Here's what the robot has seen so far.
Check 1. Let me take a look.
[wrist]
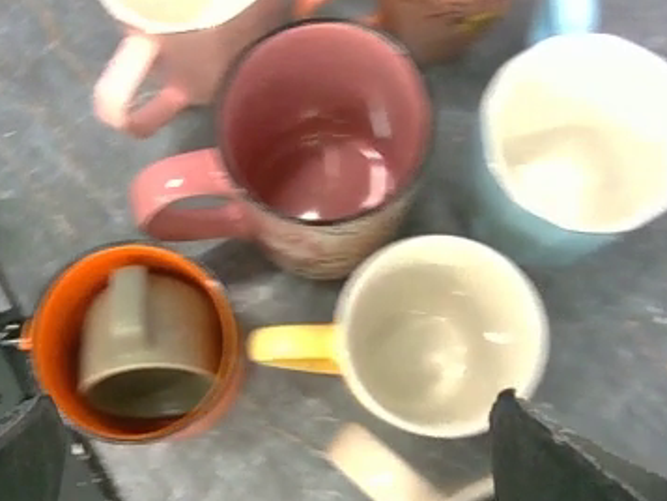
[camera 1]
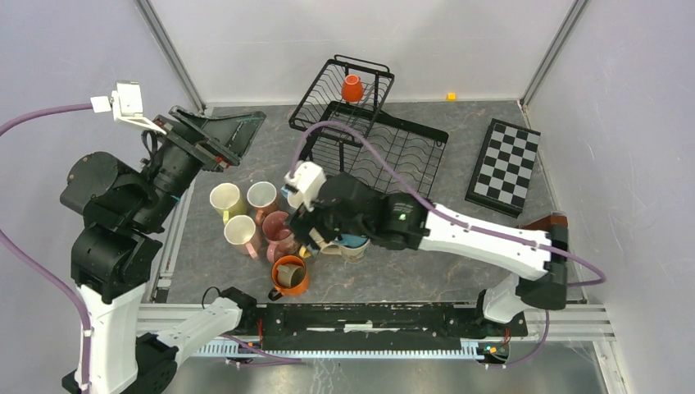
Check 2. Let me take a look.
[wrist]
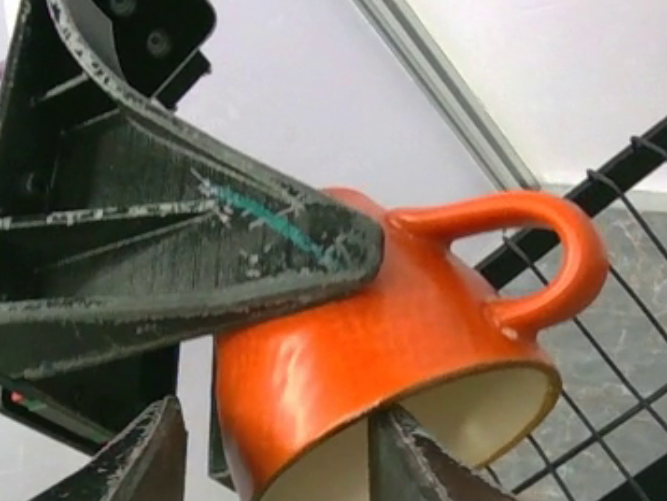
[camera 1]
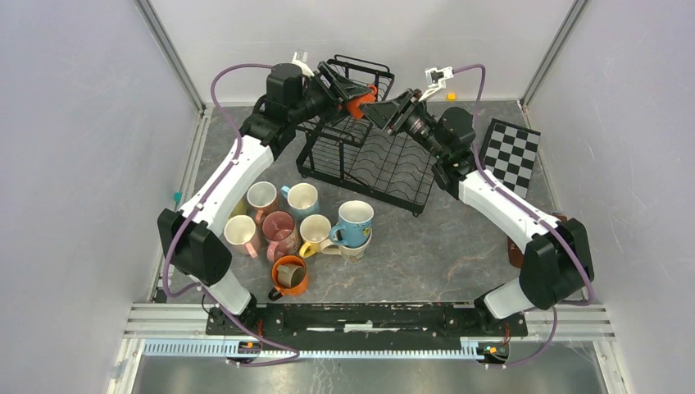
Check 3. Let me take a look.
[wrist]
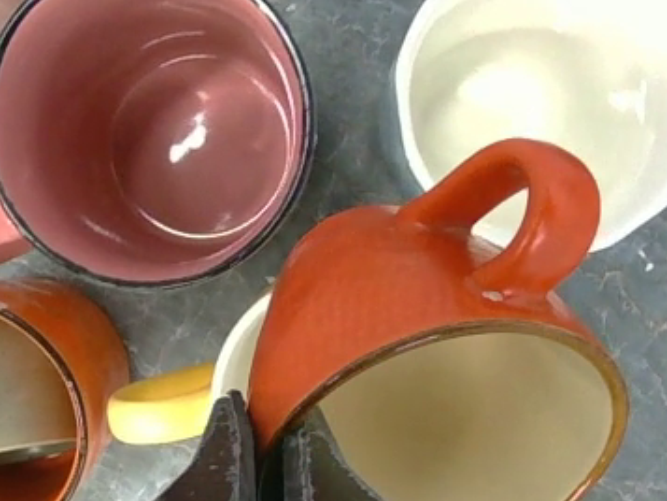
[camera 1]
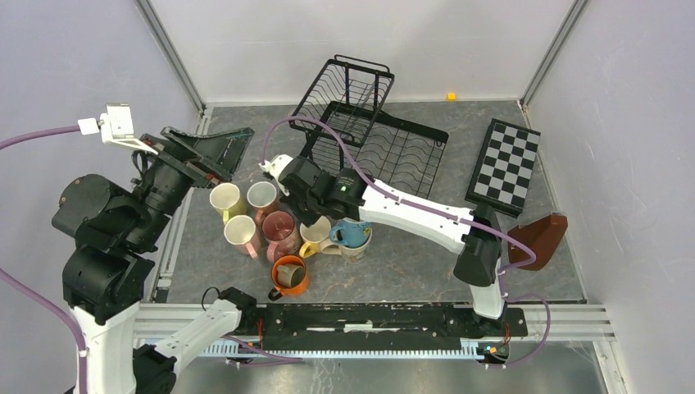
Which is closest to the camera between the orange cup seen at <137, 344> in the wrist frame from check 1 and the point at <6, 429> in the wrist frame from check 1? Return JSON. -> {"answer": "point at <6, 429> in the wrist frame from check 1"}
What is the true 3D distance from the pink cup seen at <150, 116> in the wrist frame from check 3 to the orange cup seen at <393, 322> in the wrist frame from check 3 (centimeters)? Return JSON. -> {"answer_cm": 22.0}
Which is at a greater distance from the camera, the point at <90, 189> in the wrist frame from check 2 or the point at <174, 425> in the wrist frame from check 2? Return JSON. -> {"answer": "point at <90, 189> in the wrist frame from check 2"}
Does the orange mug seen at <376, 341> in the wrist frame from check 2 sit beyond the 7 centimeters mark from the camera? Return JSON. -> {"answer": true}
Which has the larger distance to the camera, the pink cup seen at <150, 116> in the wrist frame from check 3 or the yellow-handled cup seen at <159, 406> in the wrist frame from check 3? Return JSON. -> {"answer": "pink cup"}
